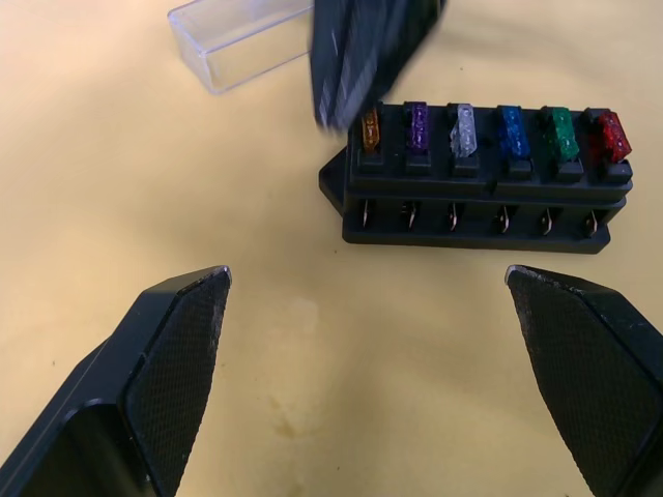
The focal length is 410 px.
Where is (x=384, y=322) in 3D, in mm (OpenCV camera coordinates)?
(19, 27, 143)

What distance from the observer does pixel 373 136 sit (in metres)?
0.134

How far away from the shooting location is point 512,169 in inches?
5.17

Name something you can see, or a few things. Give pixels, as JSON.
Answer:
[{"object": "clear cover", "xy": [244, 40]}]

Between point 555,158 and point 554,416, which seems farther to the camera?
point 555,158

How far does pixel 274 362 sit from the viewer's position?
0.137m

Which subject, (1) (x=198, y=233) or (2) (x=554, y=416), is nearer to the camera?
(2) (x=554, y=416)

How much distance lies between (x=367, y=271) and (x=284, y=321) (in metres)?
0.036

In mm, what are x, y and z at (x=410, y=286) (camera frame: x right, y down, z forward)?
(29, 15, 151)

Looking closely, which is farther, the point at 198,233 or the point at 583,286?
the point at 198,233

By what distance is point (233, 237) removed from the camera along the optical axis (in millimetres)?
162

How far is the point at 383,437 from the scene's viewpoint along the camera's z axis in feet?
0.407

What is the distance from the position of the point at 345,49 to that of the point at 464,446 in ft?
0.387

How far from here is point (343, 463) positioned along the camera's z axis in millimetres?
121

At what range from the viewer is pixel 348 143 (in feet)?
0.467

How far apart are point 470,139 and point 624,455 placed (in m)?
0.098

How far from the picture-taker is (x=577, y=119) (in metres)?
0.147

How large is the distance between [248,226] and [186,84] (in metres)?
0.093
